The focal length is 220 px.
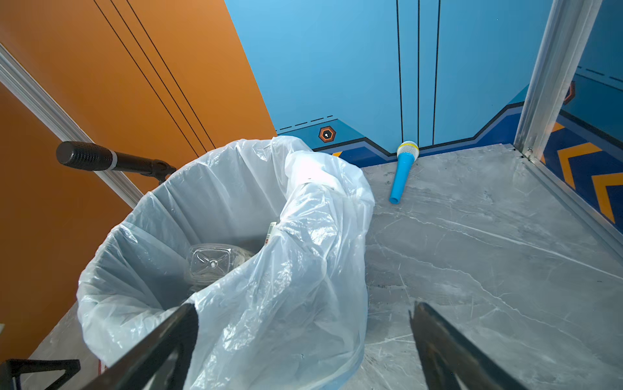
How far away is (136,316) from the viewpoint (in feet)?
0.48

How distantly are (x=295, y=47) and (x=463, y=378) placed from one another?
0.54 meters

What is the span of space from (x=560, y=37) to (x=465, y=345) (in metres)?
0.60

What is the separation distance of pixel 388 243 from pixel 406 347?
0.531 ft

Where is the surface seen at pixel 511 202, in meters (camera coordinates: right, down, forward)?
(0.386, 0.024, 0.406)

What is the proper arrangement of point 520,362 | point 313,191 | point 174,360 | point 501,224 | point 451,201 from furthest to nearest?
point 451,201, point 501,224, point 520,362, point 313,191, point 174,360

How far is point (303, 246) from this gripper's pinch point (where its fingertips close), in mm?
60

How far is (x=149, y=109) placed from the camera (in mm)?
609

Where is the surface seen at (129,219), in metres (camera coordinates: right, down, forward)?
(-0.201, 0.033, 0.252)

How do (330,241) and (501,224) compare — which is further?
(501,224)

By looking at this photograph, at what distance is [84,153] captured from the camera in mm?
357

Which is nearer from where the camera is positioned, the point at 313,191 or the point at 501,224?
the point at 313,191

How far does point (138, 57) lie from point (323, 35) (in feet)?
1.47

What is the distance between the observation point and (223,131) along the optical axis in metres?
0.62

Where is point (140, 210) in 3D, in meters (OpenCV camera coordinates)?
(-0.197, 0.024, 0.263)

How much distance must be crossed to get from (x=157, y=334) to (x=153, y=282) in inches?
8.54

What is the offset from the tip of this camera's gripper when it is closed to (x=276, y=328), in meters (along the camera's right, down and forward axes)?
(-0.017, 0.037, 0.053)

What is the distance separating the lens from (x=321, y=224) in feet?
0.52

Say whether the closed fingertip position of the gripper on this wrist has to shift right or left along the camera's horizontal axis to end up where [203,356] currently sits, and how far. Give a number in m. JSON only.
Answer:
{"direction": "left", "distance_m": 0.064}

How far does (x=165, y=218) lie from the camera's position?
28.1 cm

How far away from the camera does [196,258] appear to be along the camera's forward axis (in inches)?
11.83

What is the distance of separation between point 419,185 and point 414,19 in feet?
1.03

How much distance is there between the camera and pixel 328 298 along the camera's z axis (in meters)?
0.16

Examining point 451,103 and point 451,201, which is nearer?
point 451,201

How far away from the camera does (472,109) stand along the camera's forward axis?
1.659 ft

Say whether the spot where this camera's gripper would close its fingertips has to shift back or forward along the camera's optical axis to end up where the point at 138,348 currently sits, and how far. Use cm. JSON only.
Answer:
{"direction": "back", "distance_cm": 2.5}

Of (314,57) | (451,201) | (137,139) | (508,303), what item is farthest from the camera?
(137,139)
